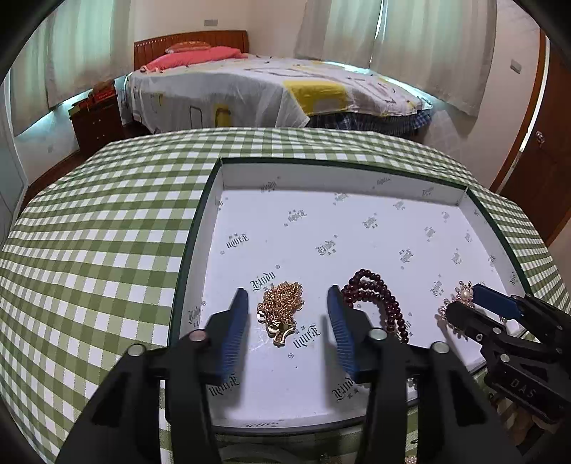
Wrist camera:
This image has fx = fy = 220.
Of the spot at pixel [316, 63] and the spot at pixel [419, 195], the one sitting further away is the spot at pixel [316, 63].
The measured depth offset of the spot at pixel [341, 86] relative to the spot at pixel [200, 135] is 16.8cm.
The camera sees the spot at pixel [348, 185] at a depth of 22.4cm.
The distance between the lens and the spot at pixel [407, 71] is 102.9cm.
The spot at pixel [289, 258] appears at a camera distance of 16.6cm.
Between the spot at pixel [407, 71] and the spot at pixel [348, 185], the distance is 158.6cm.
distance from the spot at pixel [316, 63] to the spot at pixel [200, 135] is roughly 151.7cm
